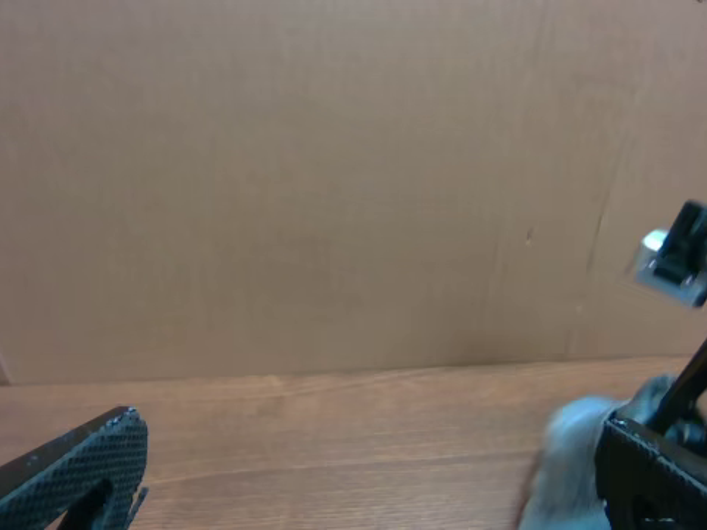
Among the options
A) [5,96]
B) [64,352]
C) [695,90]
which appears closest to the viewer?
[5,96]

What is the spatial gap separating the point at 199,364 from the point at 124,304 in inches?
5.23

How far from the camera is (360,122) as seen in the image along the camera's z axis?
532mm

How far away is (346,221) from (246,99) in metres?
0.180

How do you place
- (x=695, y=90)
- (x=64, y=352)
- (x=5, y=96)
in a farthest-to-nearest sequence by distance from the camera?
(x=64, y=352)
(x=695, y=90)
(x=5, y=96)

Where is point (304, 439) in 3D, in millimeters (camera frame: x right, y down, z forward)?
(-61, 219, 603)

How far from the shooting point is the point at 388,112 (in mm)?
528

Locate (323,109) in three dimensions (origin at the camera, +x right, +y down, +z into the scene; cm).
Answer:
(-3.2, -16.9, 52.3)

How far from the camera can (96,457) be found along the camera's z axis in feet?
0.266

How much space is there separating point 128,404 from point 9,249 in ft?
0.795

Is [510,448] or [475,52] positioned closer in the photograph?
[475,52]

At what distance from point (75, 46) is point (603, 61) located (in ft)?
1.806

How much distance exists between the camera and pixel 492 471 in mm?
559

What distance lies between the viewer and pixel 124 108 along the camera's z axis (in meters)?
0.509

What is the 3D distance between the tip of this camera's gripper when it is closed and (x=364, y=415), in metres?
0.566

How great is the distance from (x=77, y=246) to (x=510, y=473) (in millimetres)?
584

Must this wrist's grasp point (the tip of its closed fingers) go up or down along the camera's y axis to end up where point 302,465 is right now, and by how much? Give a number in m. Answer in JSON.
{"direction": "down", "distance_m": 0.204}

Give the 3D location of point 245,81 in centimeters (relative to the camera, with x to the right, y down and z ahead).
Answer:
(-11.2, -19.1, 50.3)

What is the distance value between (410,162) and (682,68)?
0.330 metres

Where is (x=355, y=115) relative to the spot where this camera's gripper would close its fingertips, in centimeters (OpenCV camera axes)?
(-0.1, -19.9, 43.3)

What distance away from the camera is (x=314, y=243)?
0.605 metres

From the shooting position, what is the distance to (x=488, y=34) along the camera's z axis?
1.623 ft

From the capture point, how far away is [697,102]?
546 mm

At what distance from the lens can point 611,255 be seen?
64.6 cm

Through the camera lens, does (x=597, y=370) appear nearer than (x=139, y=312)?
No

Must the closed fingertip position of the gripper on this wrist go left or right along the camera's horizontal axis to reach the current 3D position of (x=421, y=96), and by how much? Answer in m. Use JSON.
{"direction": "right", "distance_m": 0.072}
